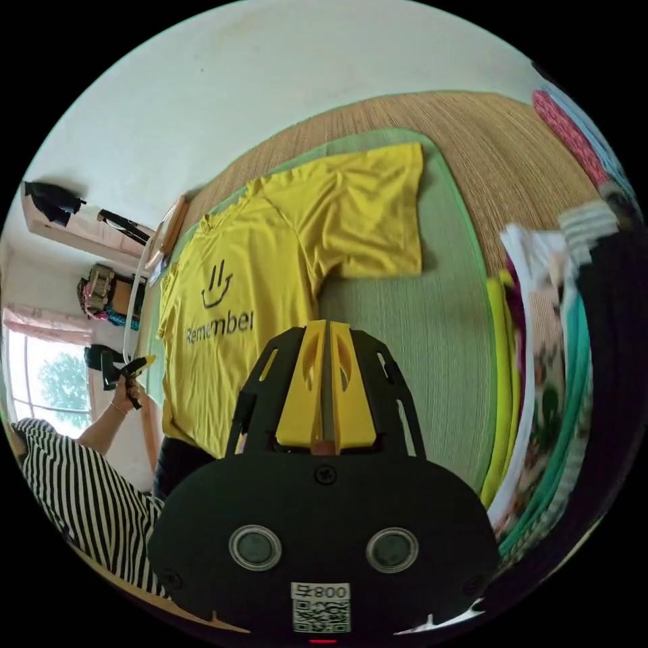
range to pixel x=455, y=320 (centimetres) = 21.1
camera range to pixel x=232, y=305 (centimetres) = 41.6
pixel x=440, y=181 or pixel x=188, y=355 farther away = pixel x=188, y=355
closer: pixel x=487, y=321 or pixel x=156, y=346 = pixel x=487, y=321
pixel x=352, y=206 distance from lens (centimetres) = 29.8
